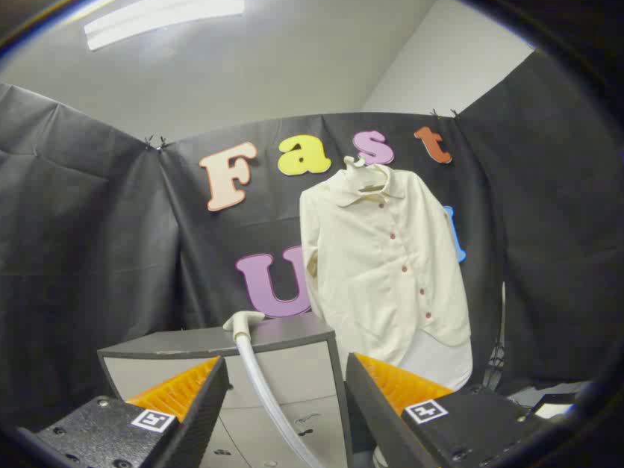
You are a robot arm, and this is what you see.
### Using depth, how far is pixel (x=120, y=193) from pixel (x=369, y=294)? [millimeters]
Around 884 mm

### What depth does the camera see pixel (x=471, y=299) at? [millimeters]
Around 947 mm

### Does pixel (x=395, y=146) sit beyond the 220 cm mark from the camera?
No

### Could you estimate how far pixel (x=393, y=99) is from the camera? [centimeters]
Around 181.7 cm

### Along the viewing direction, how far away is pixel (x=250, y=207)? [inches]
Around 37.1 in

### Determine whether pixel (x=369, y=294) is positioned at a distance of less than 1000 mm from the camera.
Yes

